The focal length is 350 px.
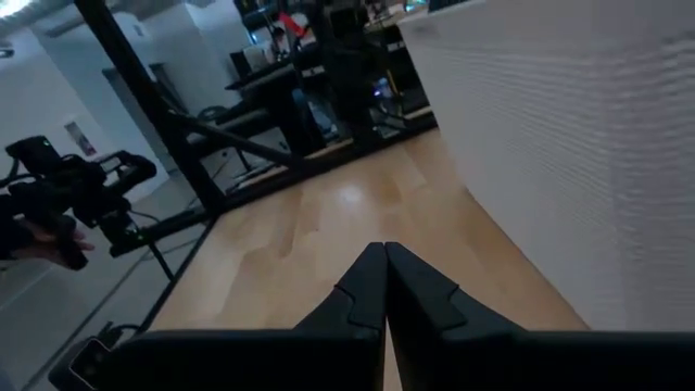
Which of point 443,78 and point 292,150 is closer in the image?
point 443,78

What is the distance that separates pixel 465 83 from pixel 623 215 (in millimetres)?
145

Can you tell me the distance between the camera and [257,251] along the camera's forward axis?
544mm

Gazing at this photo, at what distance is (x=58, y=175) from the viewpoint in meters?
0.700

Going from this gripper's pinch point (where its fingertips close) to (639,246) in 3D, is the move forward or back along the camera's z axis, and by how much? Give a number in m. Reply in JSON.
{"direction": "forward", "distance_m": 0.035}

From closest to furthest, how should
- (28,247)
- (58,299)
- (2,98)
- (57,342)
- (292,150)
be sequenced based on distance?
1. (28,247)
2. (292,150)
3. (57,342)
4. (58,299)
5. (2,98)

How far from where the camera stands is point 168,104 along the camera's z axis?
2.284 ft

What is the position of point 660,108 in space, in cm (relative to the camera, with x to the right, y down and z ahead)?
(9.8, -2.8, 10.9)

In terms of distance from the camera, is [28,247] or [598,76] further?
[28,247]

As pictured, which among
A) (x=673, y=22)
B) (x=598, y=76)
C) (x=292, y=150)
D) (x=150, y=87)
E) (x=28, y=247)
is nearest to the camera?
(x=673, y=22)

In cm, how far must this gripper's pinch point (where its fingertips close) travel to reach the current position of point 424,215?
34.9

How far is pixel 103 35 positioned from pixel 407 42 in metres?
0.592

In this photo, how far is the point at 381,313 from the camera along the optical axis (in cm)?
6.4

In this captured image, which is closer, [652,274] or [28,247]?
[652,274]

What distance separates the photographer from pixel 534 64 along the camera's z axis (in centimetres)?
15.0

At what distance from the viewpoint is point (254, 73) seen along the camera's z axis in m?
1.171

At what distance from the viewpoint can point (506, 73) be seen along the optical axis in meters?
0.181

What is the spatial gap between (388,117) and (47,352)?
287.5 cm

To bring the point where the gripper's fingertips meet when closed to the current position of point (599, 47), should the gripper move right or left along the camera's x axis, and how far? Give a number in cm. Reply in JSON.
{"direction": "right", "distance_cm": 7.1}

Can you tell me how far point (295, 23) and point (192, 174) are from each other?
0.377 metres

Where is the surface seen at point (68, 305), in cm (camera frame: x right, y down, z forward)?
(-233.3, 90.2, 290.0)

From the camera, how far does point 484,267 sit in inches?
12.85

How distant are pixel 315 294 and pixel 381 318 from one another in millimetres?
343

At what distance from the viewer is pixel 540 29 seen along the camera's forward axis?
13.5 cm

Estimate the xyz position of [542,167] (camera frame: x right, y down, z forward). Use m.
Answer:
(0.105, -0.016, 0.191)

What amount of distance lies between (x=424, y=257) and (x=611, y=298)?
20.2 cm

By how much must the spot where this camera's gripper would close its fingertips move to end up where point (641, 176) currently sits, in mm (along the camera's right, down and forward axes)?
(96, -26, 18)
